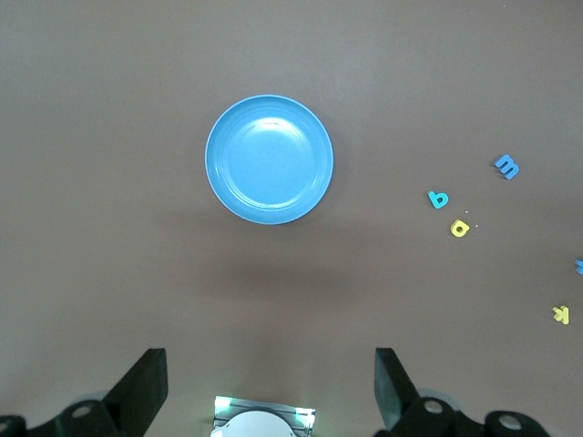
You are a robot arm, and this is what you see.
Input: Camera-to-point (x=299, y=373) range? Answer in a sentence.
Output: The camera is 26.0 inches from point (x=299, y=373).
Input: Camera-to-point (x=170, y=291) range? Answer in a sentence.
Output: The camera is 24.6 inches from point (x=170, y=291).
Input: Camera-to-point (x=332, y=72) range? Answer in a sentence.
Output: The camera is 21.0 inches from point (x=332, y=72).
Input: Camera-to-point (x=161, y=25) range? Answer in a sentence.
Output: The camera is 20.6 inches from point (x=161, y=25).
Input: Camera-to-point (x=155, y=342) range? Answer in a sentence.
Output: The camera is 25.7 inches from point (x=155, y=342).
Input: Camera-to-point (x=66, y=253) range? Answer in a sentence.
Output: The camera is 24.2 inches from point (x=66, y=253).
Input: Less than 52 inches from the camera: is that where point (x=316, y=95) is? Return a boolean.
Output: true
